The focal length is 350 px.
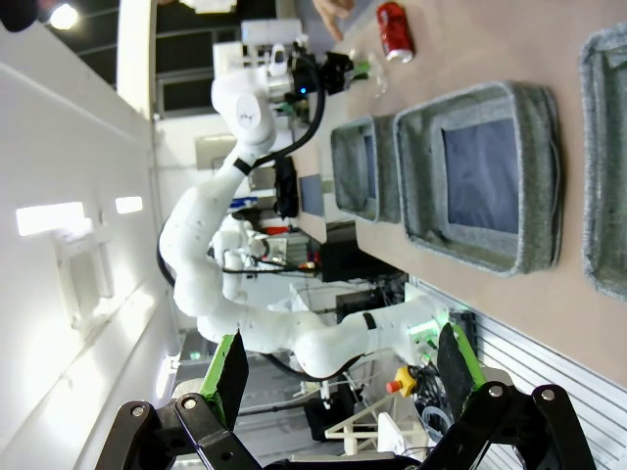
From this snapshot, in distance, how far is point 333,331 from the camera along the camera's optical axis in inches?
34.06

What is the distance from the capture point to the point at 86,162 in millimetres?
2895

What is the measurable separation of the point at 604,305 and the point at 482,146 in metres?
0.282

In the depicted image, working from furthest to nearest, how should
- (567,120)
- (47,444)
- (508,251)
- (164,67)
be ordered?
(164,67), (47,444), (508,251), (567,120)

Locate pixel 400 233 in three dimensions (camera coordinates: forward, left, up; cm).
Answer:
(79.6, -20.6, 2.8)

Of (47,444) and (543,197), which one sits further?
(47,444)

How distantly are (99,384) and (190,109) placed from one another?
478.4 centimetres

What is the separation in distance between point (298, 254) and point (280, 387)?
2.712m

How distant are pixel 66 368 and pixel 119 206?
234.0 cm

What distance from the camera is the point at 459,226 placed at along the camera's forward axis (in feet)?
1.824

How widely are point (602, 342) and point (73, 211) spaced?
325.5 cm

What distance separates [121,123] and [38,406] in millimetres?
3728

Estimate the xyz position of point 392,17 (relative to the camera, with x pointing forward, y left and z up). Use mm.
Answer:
(584, -161, 442)

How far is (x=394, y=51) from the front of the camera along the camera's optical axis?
592mm

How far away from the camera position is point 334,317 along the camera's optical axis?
3.058 m

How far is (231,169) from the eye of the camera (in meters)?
0.756

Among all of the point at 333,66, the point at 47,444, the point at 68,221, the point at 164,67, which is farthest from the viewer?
the point at 164,67

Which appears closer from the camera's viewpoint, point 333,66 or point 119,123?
point 333,66

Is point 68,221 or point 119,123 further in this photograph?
point 119,123

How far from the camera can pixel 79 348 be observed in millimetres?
2247

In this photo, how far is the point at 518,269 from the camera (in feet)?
1.124

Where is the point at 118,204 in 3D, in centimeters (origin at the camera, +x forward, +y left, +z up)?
(378.1, 223.0, 48.6)

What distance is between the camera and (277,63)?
703 millimetres
